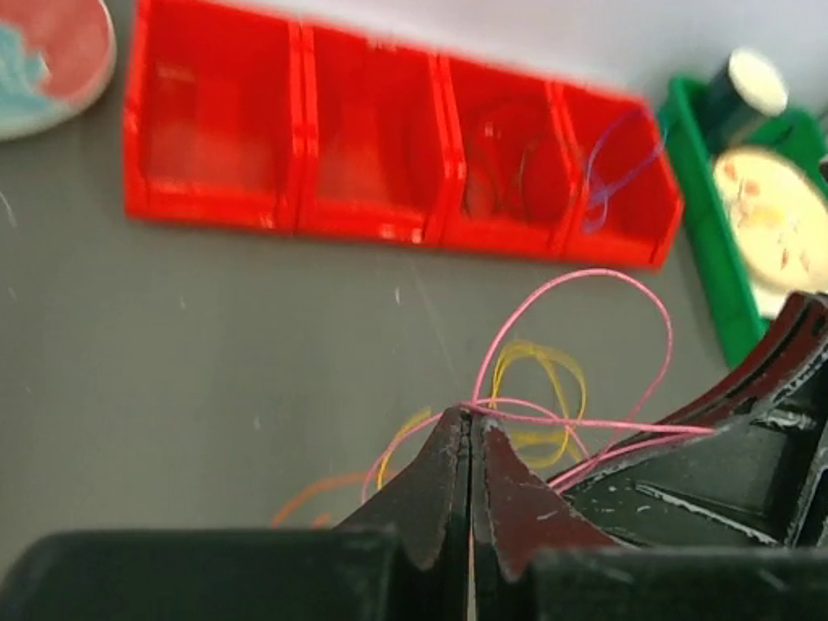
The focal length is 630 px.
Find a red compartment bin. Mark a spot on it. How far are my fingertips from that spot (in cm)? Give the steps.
Where the fingertips would meet: pixel (471, 423), depth: about 14.9 cm
Red compartment bin: pixel (217, 143), depth: about 53.0 cm
Ahead = object depth - fingertip depth = 53.0 - 14.9 = 38.1 cm
Right of the fingertips: about -21.2 cm
Down from the fingertips: about -18.7 cm
Distance = sqrt(ahead^2 + right^2 + down^2) = sqrt(38.1^2 + (-21.2)^2 + (-18.7)^2) = 47.4 cm
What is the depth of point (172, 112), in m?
0.519
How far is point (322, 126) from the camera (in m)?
0.578
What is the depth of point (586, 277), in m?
0.639
